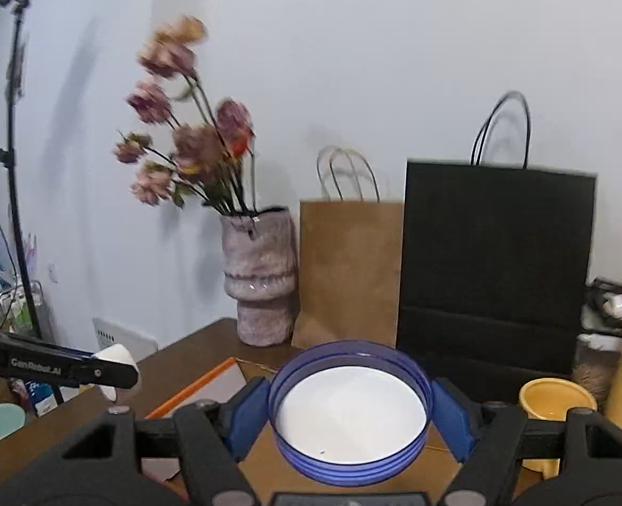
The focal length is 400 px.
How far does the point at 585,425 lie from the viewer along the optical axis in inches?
2.63

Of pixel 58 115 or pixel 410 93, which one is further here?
pixel 58 115

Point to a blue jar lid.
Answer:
(350,414)

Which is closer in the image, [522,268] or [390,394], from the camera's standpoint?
[390,394]

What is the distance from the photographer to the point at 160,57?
422mm

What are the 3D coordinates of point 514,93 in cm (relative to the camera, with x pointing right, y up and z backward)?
(28.8, 24.1, -48.9)

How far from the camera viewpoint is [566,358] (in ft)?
1.37

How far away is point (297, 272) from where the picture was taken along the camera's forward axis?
72.9cm

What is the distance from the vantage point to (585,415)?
0.07 m

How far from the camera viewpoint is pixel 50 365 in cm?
19.3

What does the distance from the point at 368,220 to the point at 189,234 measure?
49.1cm

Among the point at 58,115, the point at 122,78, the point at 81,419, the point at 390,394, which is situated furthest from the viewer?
the point at 58,115

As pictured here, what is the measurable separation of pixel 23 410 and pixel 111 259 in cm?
97.3

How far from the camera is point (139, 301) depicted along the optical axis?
1111 millimetres

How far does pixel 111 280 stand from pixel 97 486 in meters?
1.28

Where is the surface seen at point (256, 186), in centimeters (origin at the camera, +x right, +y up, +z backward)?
(-10.9, 13.2, -77.4)

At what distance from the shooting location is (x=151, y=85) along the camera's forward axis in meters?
0.54

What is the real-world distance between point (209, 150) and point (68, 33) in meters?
1.19
